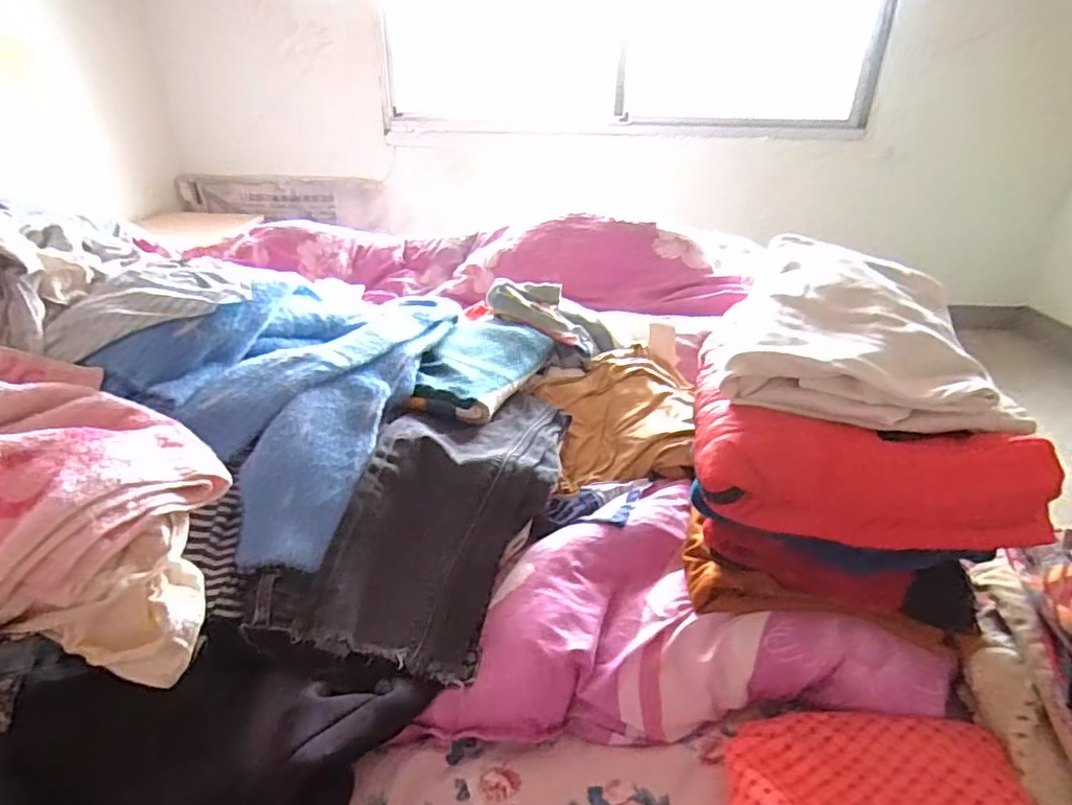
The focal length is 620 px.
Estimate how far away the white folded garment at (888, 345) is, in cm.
53.5
